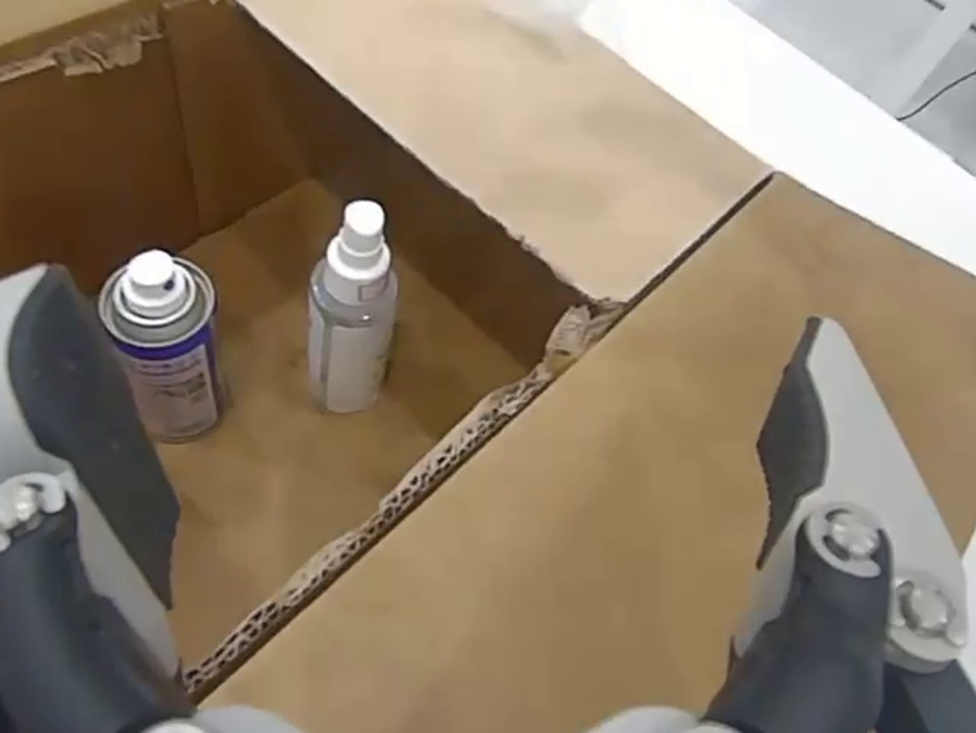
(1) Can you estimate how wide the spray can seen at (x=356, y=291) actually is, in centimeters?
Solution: I'd say 3.7 cm.
